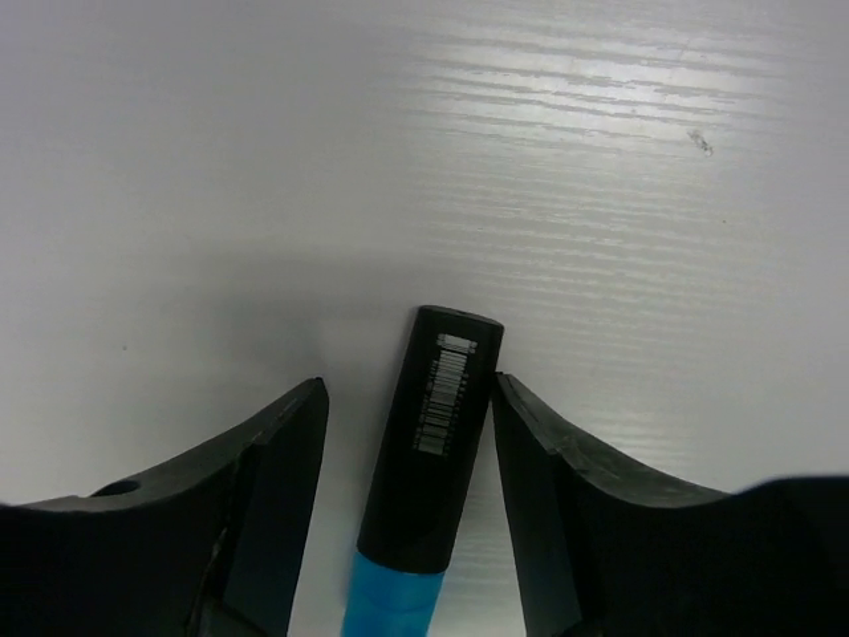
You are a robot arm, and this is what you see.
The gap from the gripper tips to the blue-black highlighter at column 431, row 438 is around 1.8 centimeters.
